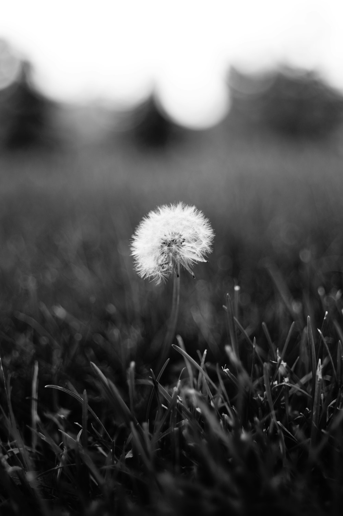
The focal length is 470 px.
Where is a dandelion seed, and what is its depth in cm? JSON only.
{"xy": [171, 241], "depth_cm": 24.8}
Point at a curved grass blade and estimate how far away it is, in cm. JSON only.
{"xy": [81, 402], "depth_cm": 21.6}
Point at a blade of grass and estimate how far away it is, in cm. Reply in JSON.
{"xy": [315, 406], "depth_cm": 21.0}
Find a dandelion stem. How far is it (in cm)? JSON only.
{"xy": [171, 319], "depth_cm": 26.1}
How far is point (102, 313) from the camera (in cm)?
37.4
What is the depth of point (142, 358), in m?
0.315
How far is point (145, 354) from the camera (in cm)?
31.7
